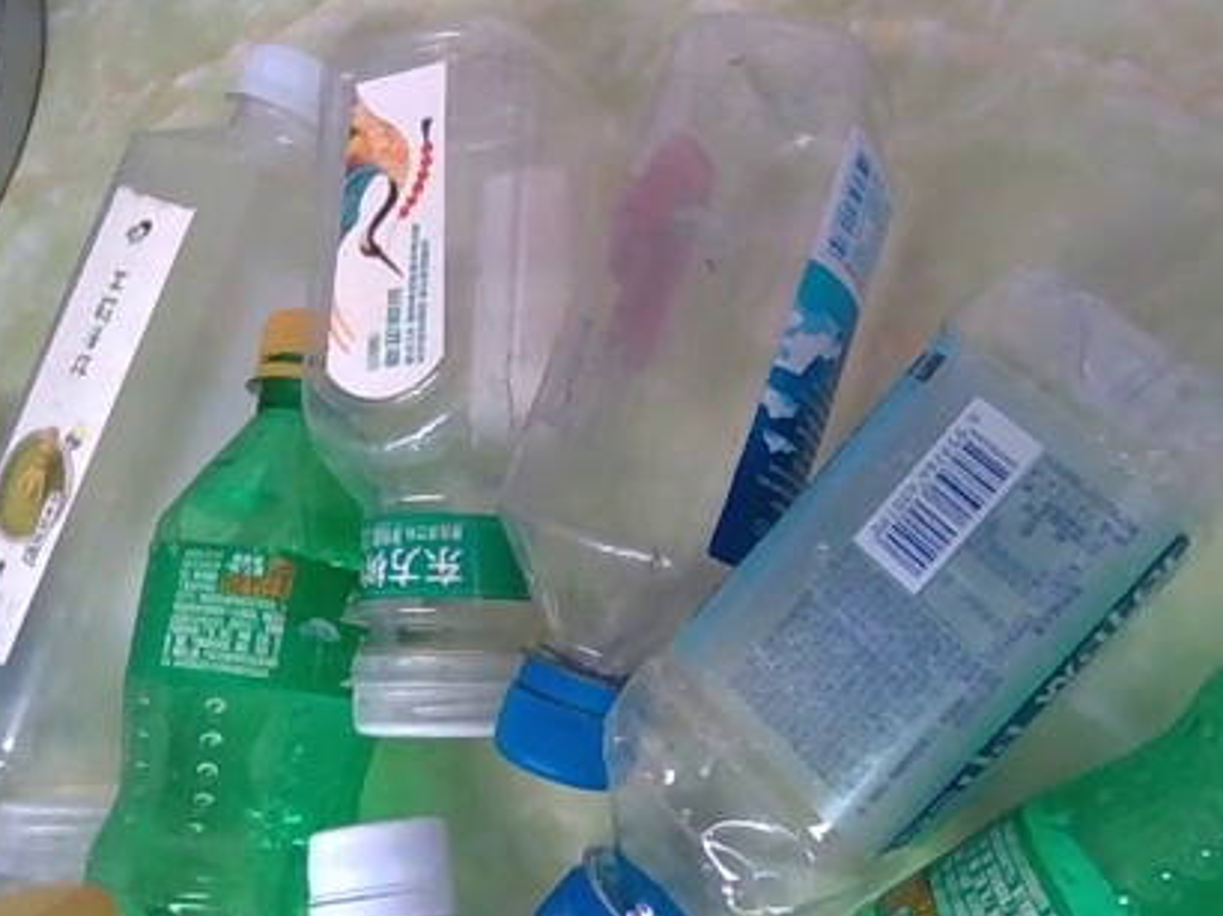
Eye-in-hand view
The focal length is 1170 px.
If this photo were cut into a left photo and a right photo, which one, right or left, would the green bottle located at (246, 756) mostly be missing from?
=> right
To push the green bottle located at (246, 756) away from the white barcode label located at (967, 472), should I put my hand on the right or left side of the green bottle located at (246, 756), as seen from the camera?
=> right
Should a centred tool travel towards or away from the left side of the frame to grab the white cap located at (380, 875)?
=> towards
If the arm must grab whichever item is horizontally nearer the left edge of the image, which does it take, the white barcode label located at (967, 472) or the white cap located at (380, 875)?
=> the white cap
